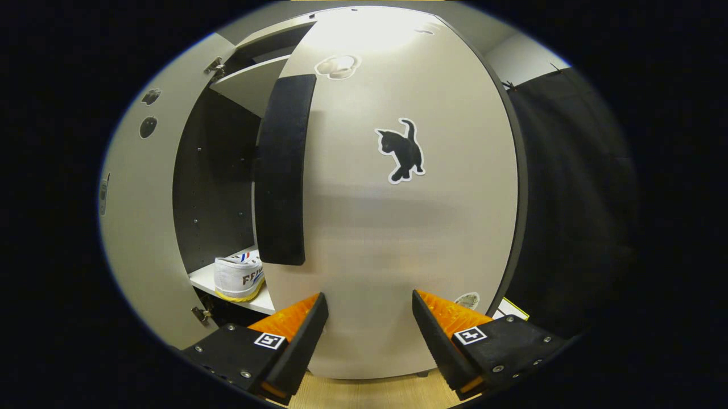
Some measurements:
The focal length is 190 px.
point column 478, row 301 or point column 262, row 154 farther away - Point column 478, row 301.
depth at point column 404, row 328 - 8.3 inches.
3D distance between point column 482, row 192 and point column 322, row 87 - 10.1 inches.
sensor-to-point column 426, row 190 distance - 7.7 inches.
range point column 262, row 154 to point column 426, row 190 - 6.9 inches.
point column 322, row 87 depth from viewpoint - 6.9 inches.
